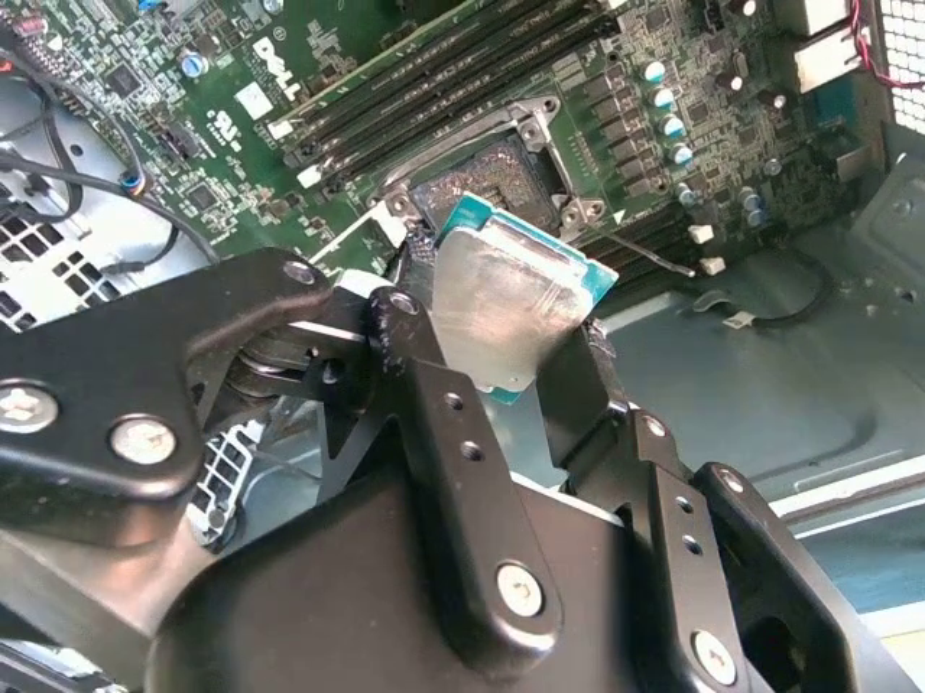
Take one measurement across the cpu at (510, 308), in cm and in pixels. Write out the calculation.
Physical span ≈ 4.0 cm
Edge pixels: (434, 265), (563, 339)
Apparent span = sqrt((563 - 434)^2 + (339 - 265)^2) = 149 px
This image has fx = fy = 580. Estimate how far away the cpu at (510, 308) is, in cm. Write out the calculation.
Distance from the camera = focal length * physical span / apparent span = 580 * 4.0 / 149 = 15.6 cm
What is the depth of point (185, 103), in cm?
25.8
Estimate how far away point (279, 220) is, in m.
0.291
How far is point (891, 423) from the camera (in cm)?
19.8
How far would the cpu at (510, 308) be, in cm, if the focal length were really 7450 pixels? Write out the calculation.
Distance from the camera = focal length * physical span / apparent span = 7450 * 4.0 / 149 = 200.0 cm
